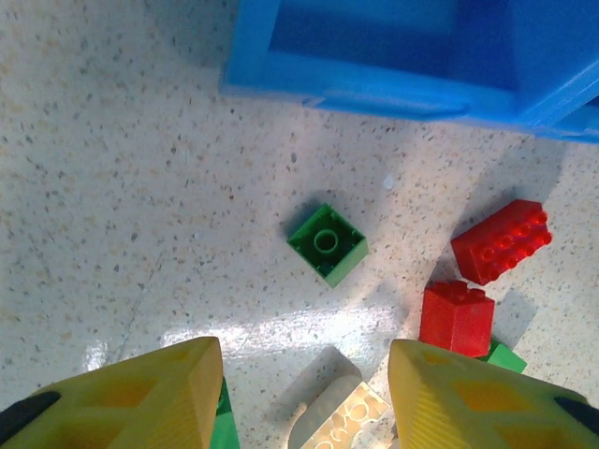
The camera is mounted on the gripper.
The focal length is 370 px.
1. The green brick at pixel (327, 243) — how far ahead of the fingertips along the approach axis?
4.3 in.
2. Is the green brick at pixel (327, 243) located at the right of the gripper, in this picture?
Yes.
3. gripper pushed 2 in where it points... still short of the cream brick at pixel (342, 415)?
Yes.
4. What's the image-vertical offset of the cream brick at pixel (342, 415) from the gripper's line in the wrist camera?
5.2 in down.
5. Left or right of the claw is the cream brick at pixel (342, 415)?
Right.
